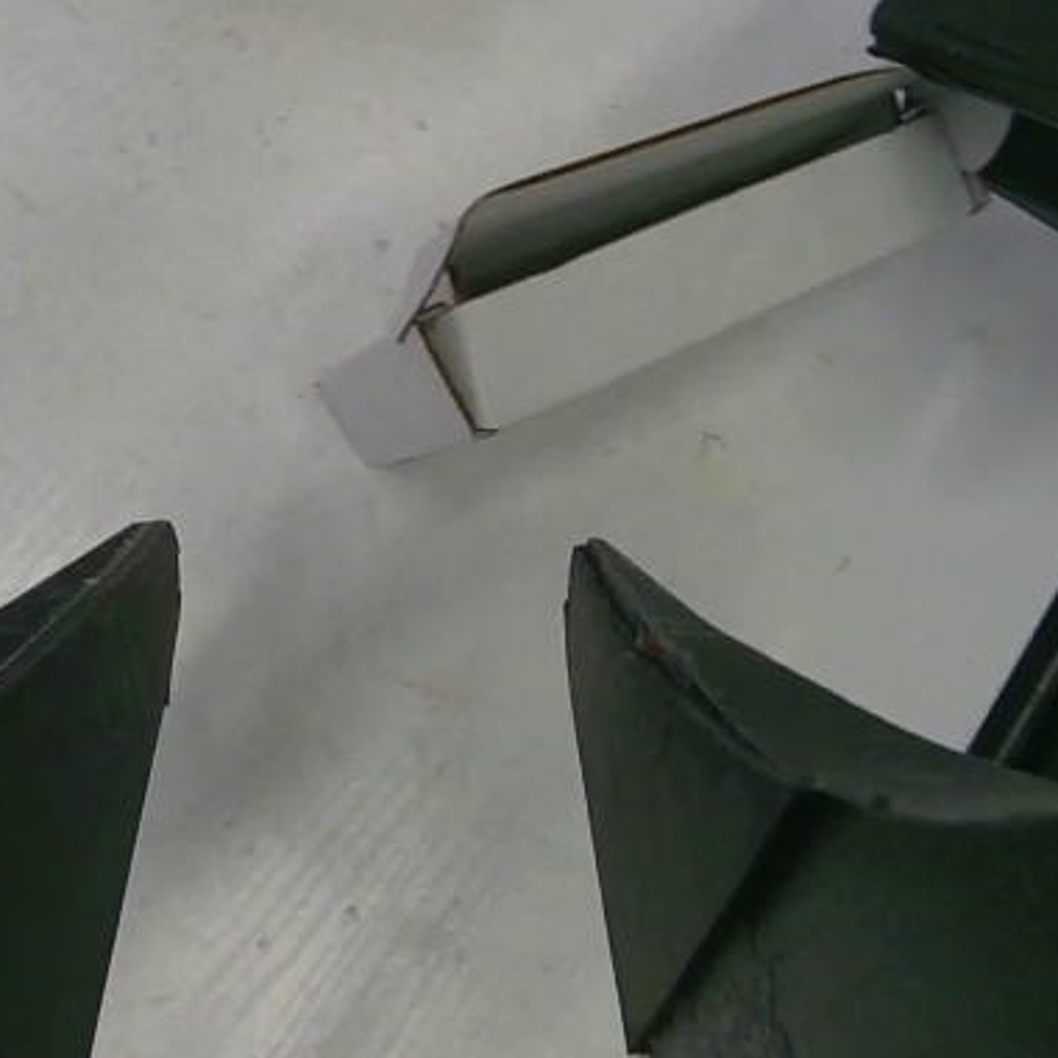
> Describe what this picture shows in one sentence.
Two dark gripper jaws are spread apart above a pale, scuffed surface, with an open white cardboard box beyond them and another dark object at the upper right.
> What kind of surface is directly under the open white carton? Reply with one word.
Tabletop
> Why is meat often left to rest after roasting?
So it keeps more of its juices
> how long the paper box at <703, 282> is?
Around 0.149 metres long.
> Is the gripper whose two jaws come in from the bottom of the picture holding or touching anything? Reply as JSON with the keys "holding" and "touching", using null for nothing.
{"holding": null, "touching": null}
